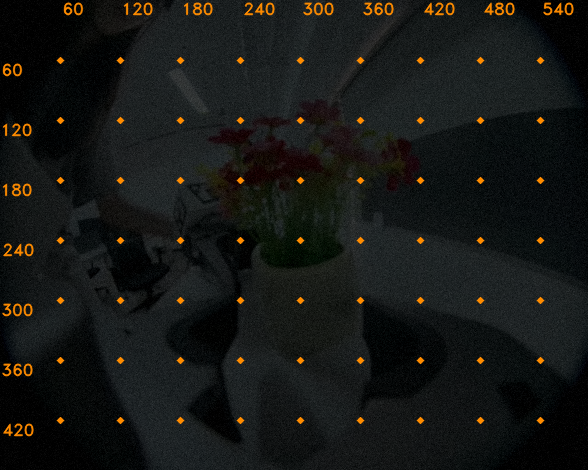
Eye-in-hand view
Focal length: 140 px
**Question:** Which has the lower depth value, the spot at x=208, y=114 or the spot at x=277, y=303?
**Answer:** spot at x=277, y=303

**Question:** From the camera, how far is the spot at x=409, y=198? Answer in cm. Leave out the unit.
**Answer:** 30.1

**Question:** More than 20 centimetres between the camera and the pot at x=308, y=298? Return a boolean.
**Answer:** False

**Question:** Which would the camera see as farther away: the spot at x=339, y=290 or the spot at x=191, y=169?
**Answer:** spot at x=191, y=169

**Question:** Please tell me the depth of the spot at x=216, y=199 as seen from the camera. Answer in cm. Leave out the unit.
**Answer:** 19.6

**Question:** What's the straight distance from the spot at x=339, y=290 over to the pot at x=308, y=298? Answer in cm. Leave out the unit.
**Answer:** 2.2

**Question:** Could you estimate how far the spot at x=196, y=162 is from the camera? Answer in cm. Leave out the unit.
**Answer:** 283.9

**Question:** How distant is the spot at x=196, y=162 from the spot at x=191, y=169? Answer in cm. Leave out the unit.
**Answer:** 19.9

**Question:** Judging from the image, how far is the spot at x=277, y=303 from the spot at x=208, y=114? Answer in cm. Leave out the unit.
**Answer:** 425.0

